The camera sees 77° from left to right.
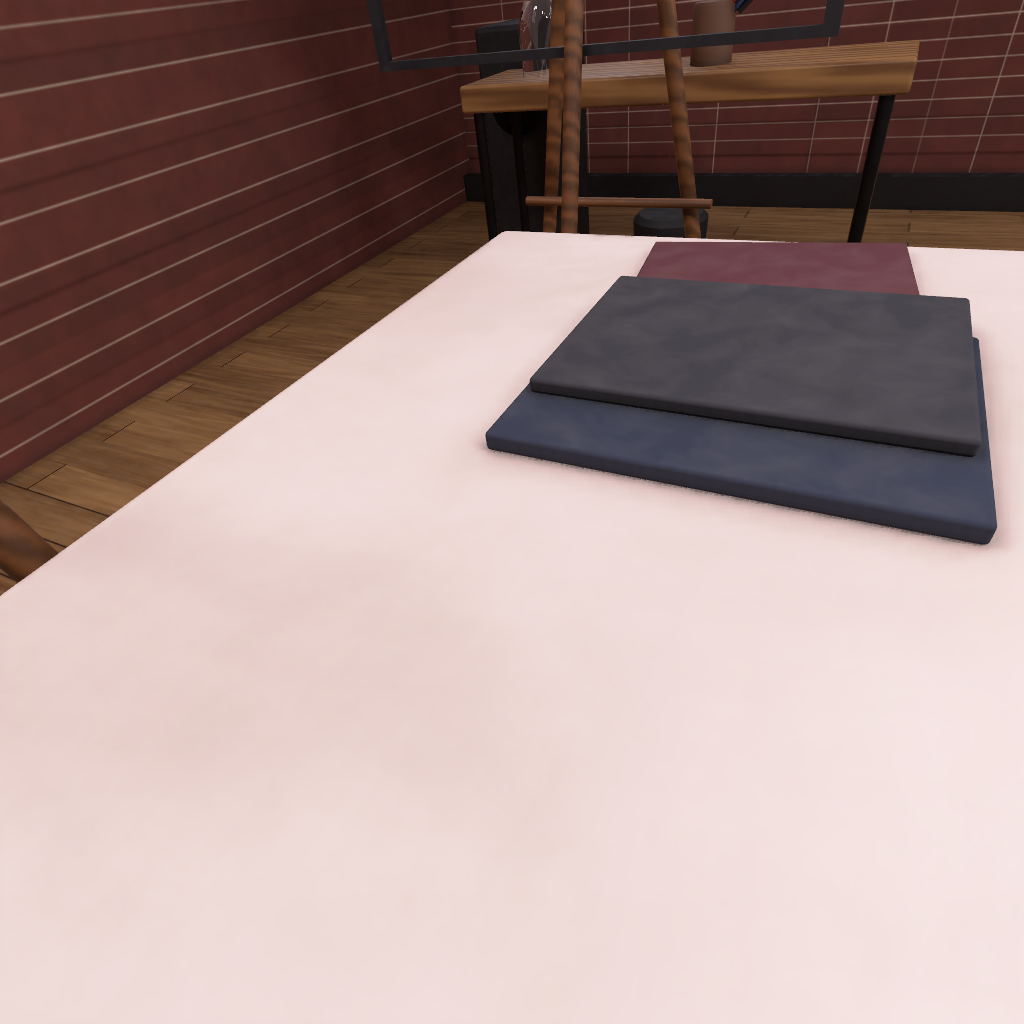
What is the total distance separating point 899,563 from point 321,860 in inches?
14.57

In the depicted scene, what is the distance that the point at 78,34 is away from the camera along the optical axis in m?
2.020

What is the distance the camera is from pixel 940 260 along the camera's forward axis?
29.42 inches

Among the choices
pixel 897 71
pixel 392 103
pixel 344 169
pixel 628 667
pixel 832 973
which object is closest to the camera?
pixel 832 973

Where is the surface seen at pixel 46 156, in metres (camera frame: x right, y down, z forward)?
(-1.460, -1.115, 2.011)

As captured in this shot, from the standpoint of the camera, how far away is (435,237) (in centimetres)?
363.4

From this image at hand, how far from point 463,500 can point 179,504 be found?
241 mm

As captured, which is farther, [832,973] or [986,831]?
[986,831]

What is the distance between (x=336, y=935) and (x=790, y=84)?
2.183 metres

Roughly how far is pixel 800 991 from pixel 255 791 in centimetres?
25.9

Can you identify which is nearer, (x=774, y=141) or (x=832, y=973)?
(x=832, y=973)

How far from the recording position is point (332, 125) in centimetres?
302.1

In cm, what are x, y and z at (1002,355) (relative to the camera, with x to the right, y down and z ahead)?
(43.9, -14.0, 57.4)

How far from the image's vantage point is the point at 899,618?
369mm

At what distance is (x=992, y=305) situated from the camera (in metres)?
0.649

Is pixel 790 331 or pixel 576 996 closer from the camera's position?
pixel 576 996

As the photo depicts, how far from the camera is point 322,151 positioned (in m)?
2.999

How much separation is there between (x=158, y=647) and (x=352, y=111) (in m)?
3.425

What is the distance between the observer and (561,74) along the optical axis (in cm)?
171.3

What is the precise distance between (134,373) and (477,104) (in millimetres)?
1579

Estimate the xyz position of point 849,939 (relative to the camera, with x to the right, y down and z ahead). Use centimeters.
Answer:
(13.4, 17.0, 25.4)

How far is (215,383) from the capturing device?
248.9cm

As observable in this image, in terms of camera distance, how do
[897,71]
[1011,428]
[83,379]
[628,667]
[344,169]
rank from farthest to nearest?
1. [344,169]
2. [83,379]
3. [897,71]
4. [1011,428]
5. [628,667]
